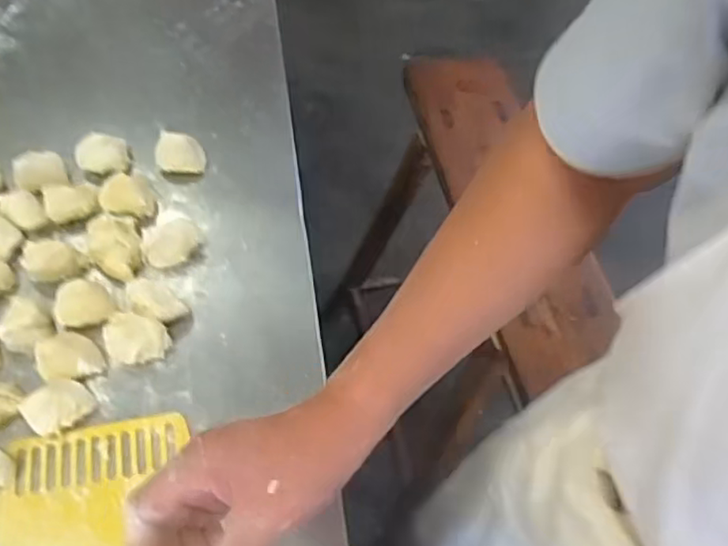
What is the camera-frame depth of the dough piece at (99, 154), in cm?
65.1
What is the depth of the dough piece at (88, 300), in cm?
55.4
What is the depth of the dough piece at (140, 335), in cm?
53.6
